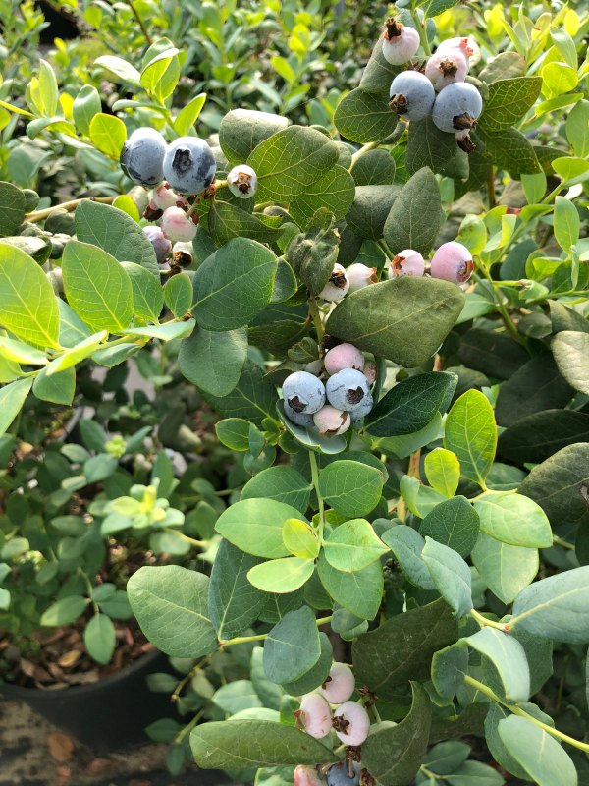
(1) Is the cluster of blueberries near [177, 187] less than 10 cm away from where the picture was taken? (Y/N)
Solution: N
